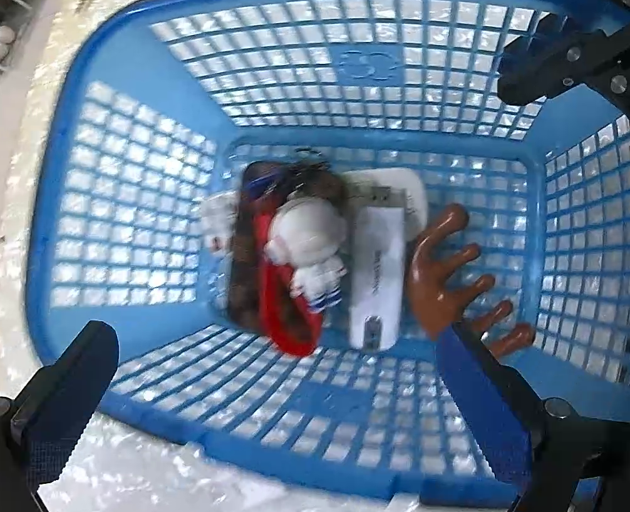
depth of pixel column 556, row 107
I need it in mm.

Roughly 159 millimetres from the viewpoint.

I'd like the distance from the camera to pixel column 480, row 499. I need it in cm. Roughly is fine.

I'd estimate 10 centimetres.

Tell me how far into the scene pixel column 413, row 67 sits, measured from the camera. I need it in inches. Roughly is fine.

Its depth is about 6 inches.

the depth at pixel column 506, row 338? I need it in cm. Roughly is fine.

I'd say 21 centimetres.

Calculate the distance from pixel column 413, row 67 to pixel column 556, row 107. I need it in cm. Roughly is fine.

That's roughly 8 centimetres.

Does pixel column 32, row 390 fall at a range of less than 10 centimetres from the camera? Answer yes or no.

yes

